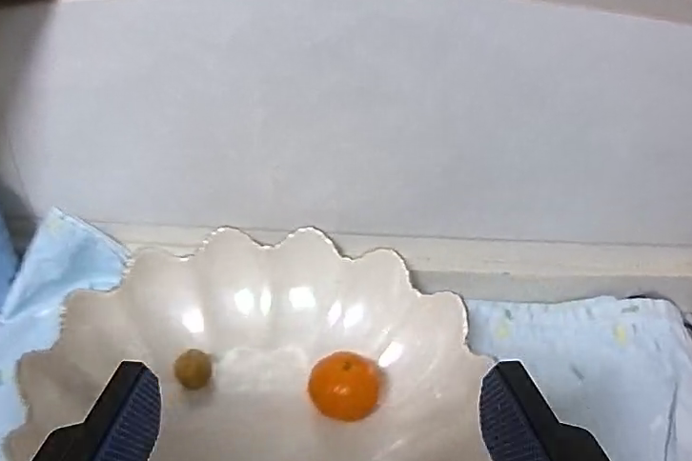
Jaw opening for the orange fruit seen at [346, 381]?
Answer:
46 millimeters
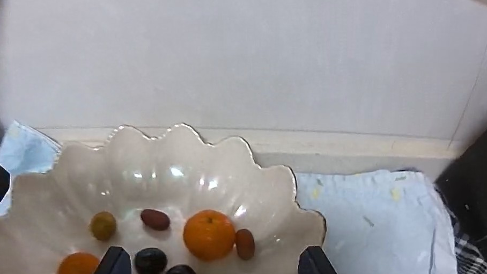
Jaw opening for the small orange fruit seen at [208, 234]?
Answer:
44 millimeters
